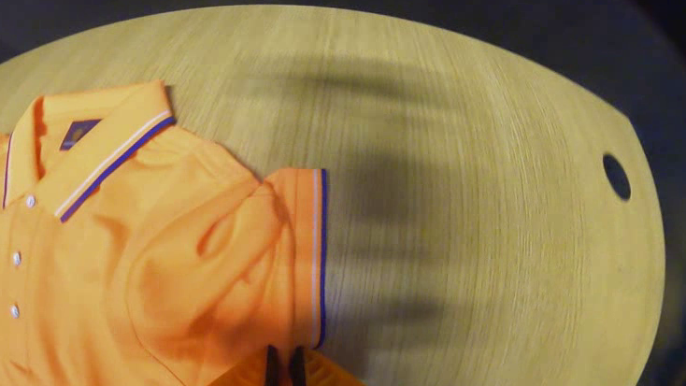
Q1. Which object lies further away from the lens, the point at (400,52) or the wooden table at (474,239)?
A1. point at (400,52)

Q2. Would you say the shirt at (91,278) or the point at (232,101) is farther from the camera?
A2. point at (232,101)

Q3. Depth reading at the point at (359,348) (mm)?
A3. 135

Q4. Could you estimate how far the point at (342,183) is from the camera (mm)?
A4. 170

